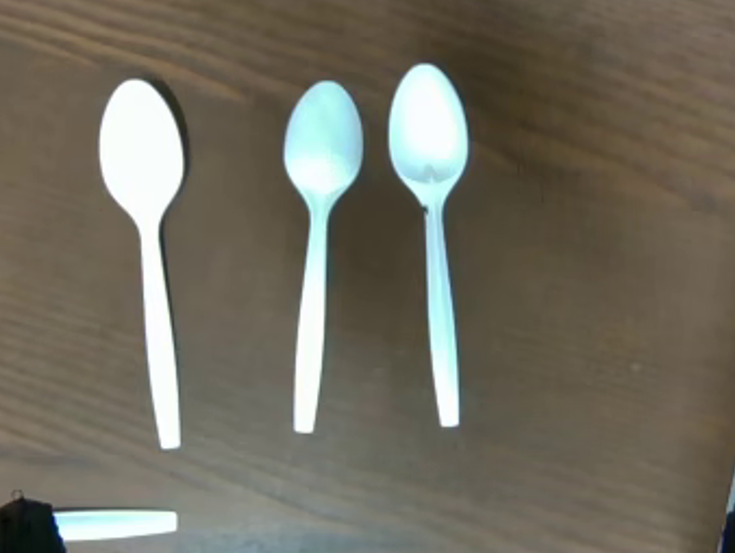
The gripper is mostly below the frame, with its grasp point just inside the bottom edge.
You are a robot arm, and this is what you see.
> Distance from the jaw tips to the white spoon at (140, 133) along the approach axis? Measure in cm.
25.7
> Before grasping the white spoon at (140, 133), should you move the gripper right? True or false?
False.
